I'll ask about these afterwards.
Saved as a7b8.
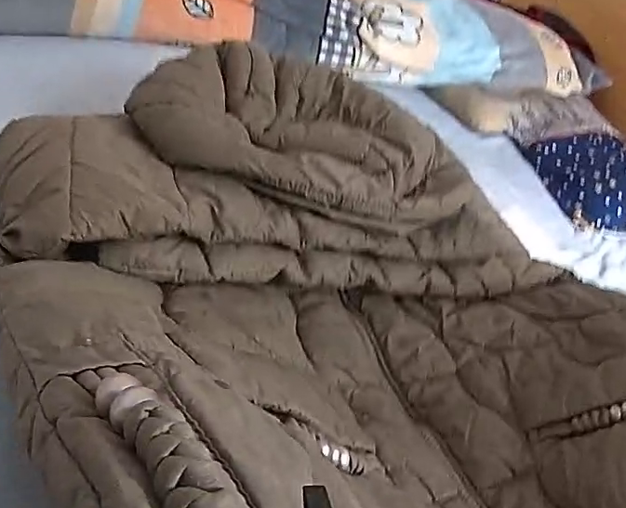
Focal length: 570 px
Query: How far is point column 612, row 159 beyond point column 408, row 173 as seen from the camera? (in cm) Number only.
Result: 52.9
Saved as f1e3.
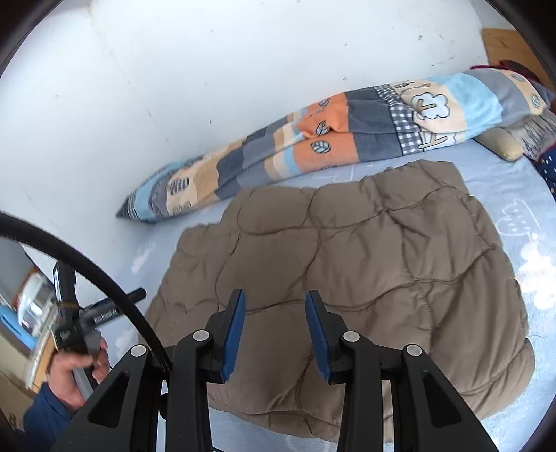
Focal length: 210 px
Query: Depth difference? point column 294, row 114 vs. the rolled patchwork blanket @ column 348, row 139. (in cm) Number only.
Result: 34.1
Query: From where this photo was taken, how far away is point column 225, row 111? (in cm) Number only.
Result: 94.9
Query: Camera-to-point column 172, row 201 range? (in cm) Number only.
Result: 77.9
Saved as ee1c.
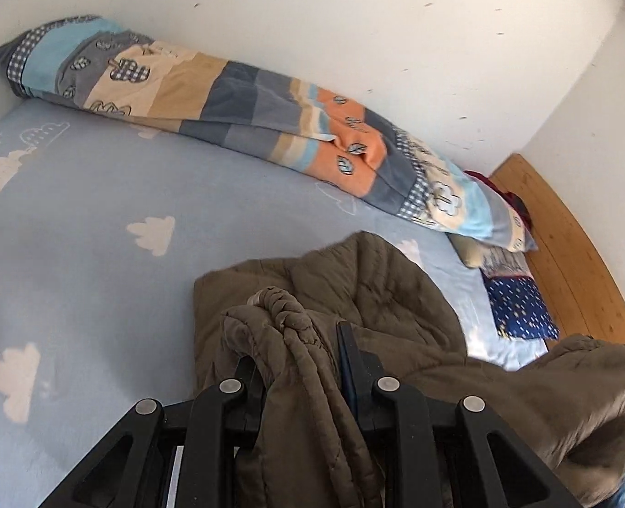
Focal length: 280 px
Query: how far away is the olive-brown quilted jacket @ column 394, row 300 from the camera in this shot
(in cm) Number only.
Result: 39.0
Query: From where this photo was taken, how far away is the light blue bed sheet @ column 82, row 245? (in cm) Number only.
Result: 30.7
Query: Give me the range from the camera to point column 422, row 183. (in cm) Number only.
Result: 73.3
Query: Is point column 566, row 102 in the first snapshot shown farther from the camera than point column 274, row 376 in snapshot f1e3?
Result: Yes.
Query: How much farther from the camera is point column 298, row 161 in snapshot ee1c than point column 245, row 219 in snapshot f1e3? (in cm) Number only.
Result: 36.6
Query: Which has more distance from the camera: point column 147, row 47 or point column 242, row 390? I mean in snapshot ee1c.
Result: point column 147, row 47
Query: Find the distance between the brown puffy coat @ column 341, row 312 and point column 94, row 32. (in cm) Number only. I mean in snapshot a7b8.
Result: 59.8
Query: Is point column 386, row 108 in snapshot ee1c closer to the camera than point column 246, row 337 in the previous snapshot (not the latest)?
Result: No.
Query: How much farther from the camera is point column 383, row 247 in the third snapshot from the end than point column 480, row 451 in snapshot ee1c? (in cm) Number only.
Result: 36.6
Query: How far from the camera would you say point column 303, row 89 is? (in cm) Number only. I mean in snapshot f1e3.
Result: 79.0
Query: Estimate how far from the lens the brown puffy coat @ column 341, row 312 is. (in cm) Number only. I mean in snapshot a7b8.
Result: 39.9
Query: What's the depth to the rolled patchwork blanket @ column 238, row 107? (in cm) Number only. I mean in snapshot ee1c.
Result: 54.9
